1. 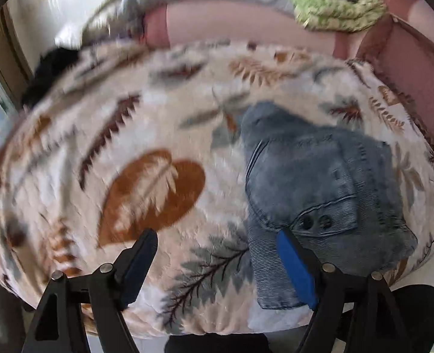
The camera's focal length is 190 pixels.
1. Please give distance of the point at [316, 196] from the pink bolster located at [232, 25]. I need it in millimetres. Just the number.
597
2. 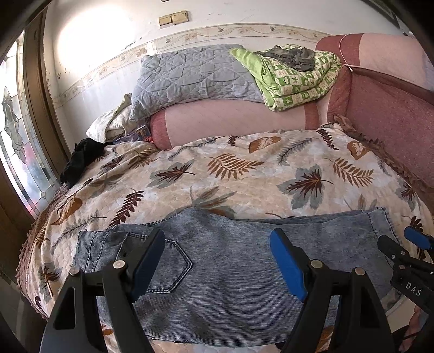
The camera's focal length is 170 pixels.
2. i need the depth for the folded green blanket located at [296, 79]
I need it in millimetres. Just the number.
474
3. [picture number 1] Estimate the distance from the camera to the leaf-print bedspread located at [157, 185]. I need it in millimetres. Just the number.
214
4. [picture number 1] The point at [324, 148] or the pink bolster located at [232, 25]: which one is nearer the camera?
point at [324, 148]
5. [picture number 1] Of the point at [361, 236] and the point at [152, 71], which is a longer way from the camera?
point at [152, 71]
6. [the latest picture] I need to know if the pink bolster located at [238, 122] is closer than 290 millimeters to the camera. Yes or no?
no
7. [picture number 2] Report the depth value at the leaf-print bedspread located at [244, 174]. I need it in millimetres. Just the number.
425
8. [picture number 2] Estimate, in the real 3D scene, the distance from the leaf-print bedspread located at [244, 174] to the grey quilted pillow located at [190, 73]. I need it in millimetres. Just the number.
500
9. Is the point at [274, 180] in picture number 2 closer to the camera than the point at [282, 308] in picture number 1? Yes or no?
no
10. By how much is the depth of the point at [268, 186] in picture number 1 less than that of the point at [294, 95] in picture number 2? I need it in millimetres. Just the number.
350
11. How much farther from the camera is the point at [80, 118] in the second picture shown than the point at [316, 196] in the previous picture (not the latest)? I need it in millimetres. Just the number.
683
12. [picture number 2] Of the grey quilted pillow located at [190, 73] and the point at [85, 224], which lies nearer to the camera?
point at [85, 224]
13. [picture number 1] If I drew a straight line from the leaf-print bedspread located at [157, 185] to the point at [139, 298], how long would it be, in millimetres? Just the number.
132
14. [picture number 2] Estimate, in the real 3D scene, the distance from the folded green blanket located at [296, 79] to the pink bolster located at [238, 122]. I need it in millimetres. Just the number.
303
